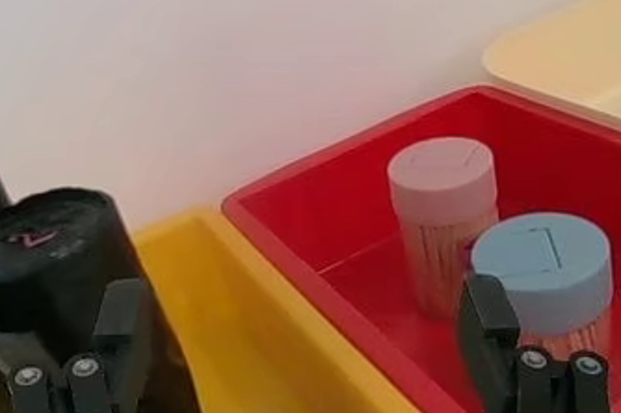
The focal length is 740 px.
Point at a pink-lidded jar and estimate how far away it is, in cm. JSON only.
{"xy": [443, 175], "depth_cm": 35.7}
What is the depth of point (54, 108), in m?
0.411
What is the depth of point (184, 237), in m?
0.417
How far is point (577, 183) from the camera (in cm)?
41.7
